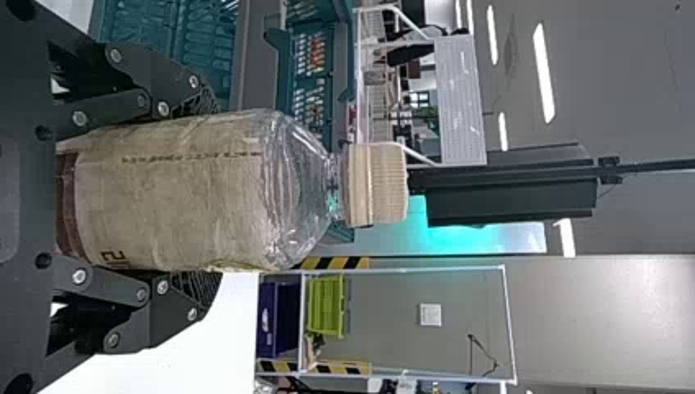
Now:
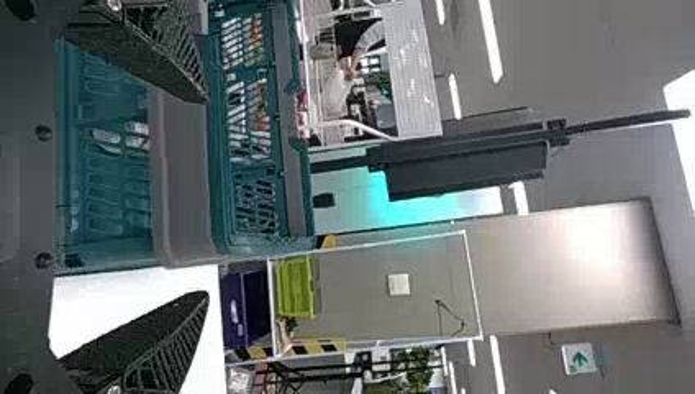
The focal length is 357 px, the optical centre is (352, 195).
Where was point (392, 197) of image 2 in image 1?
[432, 223]
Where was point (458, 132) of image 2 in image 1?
[504, 162]
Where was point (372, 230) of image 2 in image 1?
[407, 257]
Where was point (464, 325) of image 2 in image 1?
[497, 366]
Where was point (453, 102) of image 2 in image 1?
[501, 138]
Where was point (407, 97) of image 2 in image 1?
[453, 125]
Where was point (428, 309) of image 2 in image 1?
[459, 344]
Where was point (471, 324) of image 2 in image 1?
[504, 365]
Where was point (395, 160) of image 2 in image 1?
[438, 185]
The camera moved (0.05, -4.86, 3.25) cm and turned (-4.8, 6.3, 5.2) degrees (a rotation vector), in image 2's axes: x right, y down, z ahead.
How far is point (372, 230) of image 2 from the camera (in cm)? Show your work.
Match in image 1: (407, 257)
Lens distortion: small
With the camera's turn undone = (407, 257) rotated by (4.8, -6.3, -5.2) degrees = (371, 223)
Shift in y = 223 - 230 = -7 px, too small to triangulate
Depth ≈ 232.3 cm
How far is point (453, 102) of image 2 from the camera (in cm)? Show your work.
Match in image 1: (501, 138)
Lens distortion: small
With the camera's turn undone = (501, 138) rotated by (4.8, -6.3, -5.2) degrees = (452, 98)
Shift in y = 98 - 102 = -4 px, too small to triangulate
Depth ≈ 641.7 cm
